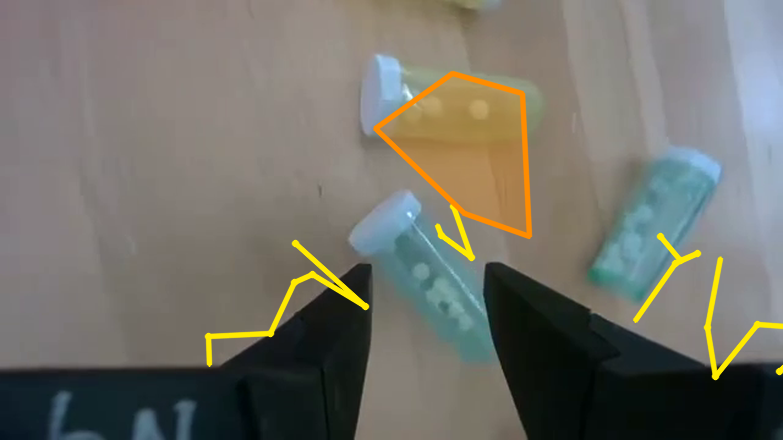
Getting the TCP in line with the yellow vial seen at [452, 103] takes 10 mm to the right and 46 mm up.
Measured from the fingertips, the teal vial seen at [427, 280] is 19 mm away.
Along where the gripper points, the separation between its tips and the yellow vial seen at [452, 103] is 43 mm.
